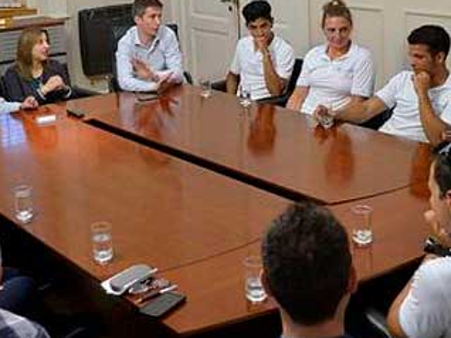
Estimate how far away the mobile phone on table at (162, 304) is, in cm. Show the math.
Edges: (142, 314), (182, 293)
Real span ≈ 12.1 cm
Span in the image = √((182 − 142)² + (314 − 293)²) = 45 px
Focal length ≈ 860 px
Depth = focal length × real span / span in the image = 860 × 12.1 / 45 = 231.2 cm
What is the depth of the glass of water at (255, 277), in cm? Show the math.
Edges: (248, 256), (257, 304)
Real span ≈ 13.3 cm
Span in the image = √((257 − 248)² + (304 − 256)²) = 49 px
Depth = focal length × real span / span in the image = 860 × 13.3 / 49 = 233.4 cm
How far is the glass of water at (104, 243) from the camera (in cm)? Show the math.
Edges: (98, 221), (105, 264)
Real span ≈ 13.3 cm
Span in the image = √((105 − 98)² + (264 − 221)²) = 44 px
Depth = focal length × real span / span in the image = 860 × 13.3 / 44 = 260.0 cm
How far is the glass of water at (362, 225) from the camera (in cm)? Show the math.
Edges: (363, 204), (362, 247)
Real span ≈ 13.1 cm
Span in the image = √((363 − 362)² + (247 − 204)²) = 43 px
Depth = focal length × real span / span in the image = 860 × 13.1 / 43 = 262.0 cm
